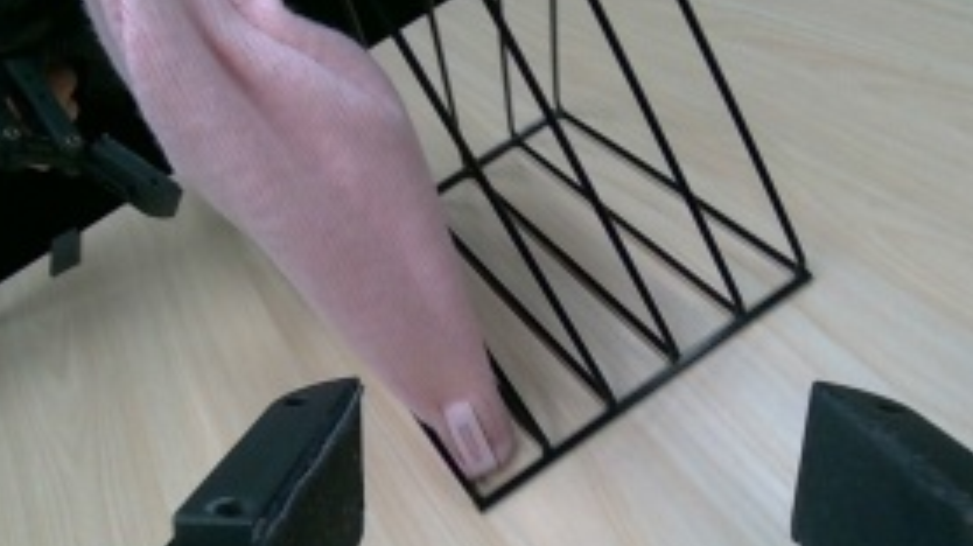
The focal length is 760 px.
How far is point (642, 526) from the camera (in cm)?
26.0
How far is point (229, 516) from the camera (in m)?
0.071
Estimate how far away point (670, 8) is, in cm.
44.3
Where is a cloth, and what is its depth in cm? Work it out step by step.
Position in the image: (267, 103)
Opposite edges: (257, 239), (397, 102)
Size in pixels = √((397 − 257)² + (239 − 102)²) = 196 px
Actual size ≈ 5.4 cm
Distance from the camera = focal length × actual size / size in pixels = 760 × 5.4 / 196 = 20.9 cm
